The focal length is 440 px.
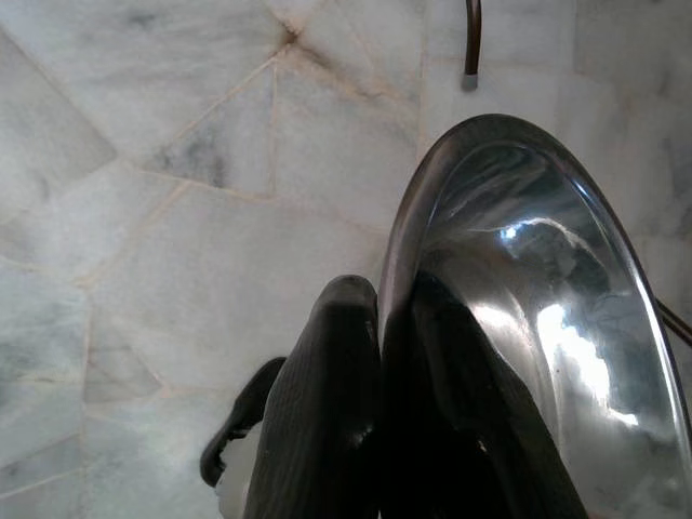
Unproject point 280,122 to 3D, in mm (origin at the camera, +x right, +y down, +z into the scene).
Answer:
(-105, -210, 669)

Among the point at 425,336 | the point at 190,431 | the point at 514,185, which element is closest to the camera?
the point at 425,336

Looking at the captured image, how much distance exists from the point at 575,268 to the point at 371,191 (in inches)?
20.53

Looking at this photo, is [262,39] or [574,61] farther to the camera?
[574,61]

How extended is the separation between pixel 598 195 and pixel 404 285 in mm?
138

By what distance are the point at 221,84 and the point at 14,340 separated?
44.9cm

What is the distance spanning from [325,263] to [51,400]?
1.349 ft

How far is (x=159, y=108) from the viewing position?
62.9 cm

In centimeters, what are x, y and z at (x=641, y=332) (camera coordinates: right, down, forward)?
(12.7, 3.1, 18.9)

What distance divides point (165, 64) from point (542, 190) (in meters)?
0.63

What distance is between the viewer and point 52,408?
22.67 inches

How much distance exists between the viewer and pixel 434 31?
751 millimetres

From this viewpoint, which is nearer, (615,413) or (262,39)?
(615,413)

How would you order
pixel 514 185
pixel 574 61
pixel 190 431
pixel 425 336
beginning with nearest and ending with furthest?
pixel 425 336 → pixel 514 185 → pixel 190 431 → pixel 574 61

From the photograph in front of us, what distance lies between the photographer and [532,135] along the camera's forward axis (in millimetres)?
147

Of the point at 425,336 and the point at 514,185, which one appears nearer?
the point at 425,336

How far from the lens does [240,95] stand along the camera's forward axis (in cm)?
65.7

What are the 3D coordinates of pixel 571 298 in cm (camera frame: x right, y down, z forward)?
(9.9, 1.7, 19.4)

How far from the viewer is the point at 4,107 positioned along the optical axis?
0.59 m

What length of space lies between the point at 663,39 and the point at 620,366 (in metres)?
0.97

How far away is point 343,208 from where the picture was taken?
684 millimetres

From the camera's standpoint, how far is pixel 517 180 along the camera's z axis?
0.527ft

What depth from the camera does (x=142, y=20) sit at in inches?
24.93
